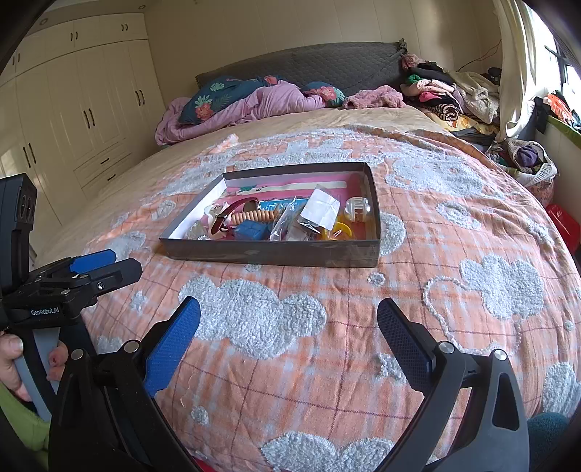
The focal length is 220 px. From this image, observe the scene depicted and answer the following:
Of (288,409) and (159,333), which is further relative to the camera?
(288,409)

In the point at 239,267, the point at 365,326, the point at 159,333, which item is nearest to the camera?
the point at 159,333

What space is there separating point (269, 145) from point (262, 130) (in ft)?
1.294

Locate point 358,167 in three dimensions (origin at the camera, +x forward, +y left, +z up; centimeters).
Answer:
(38.6, -13.1, 13.2)

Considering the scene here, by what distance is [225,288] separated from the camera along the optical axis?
26.0 centimetres

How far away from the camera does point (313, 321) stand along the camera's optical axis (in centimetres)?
20.7

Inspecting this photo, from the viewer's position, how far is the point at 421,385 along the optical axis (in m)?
0.058

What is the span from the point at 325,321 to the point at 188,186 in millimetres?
503

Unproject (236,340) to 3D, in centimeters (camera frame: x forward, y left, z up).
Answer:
(20.3, 5.2, -10.2)

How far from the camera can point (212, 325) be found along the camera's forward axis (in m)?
0.220

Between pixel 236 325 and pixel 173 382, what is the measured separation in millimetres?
97

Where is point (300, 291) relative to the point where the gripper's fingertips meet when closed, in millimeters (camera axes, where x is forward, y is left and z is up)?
(109, -11, -20)

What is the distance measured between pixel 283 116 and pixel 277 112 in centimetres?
8.1

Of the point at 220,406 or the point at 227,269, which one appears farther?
the point at 227,269

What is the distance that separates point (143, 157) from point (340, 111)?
225.9cm

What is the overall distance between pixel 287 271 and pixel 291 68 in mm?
2114

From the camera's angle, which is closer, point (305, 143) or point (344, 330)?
point (344, 330)

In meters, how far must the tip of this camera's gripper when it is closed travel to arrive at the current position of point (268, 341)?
0.095

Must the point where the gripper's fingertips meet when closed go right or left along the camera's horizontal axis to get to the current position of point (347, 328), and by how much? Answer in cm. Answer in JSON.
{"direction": "right", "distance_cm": 5.4}

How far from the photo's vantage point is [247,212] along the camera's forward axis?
1.079ft

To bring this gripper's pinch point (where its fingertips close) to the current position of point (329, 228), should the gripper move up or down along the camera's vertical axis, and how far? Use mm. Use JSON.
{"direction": "up", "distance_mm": 48}

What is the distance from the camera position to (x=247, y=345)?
19.8 centimetres

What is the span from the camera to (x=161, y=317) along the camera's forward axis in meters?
0.235

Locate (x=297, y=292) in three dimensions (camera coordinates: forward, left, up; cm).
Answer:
(23.8, -1.0, -5.8)

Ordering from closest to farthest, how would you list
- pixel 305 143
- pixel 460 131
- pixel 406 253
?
pixel 406 253, pixel 305 143, pixel 460 131

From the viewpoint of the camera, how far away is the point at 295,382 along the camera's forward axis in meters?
0.162

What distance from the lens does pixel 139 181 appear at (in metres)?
0.815
